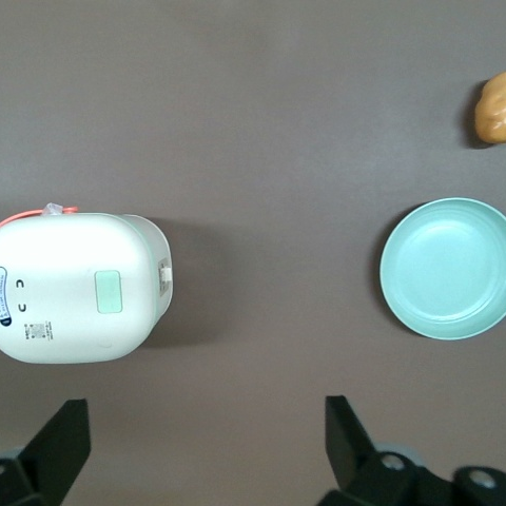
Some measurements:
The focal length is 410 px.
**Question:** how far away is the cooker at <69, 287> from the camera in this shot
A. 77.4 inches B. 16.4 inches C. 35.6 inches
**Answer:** B

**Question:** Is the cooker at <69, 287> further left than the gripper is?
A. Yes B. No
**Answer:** A

